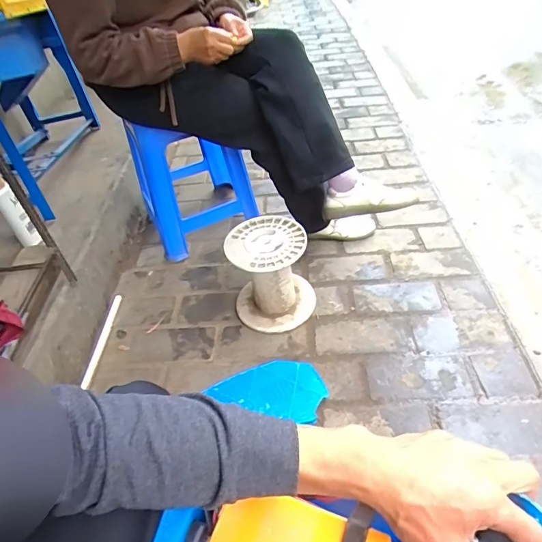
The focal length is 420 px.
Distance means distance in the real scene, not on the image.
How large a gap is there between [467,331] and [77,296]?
1023mm

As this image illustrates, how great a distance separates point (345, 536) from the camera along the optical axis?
351mm

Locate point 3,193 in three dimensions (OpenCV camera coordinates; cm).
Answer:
(-74.9, -21.7, 117.3)

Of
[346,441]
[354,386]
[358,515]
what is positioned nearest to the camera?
[346,441]

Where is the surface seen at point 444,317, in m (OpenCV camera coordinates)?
(0.453, 0.121, 1.096)

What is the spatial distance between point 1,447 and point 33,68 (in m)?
2.171

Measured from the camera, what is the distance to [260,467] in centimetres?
31.6

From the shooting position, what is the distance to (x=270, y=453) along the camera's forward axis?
31.9 cm

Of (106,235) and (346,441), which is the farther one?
(106,235)

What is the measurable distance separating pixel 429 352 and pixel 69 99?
2.391 meters

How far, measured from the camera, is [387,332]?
1073mm

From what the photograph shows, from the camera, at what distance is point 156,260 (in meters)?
1.446

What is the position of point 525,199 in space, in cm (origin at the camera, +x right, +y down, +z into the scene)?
(107.0, -29.9, 175.6)

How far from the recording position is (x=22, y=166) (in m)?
1.347

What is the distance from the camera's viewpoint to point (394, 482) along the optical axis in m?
0.309

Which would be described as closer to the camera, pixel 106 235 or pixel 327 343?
pixel 327 343

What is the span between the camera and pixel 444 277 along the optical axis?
3.965 feet

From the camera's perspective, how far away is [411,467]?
31.8 centimetres

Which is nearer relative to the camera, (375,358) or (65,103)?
(375,358)

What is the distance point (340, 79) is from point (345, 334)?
1942 millimetres

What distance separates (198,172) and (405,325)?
1059mm

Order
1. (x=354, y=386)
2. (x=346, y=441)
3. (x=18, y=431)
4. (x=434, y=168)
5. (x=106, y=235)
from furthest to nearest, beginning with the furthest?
(x=434, y=168)
(x=106, y=235)
(x=354, y=386)
(x=346, y=441)
(x=18, y=431)

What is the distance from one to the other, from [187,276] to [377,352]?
25.39 inches
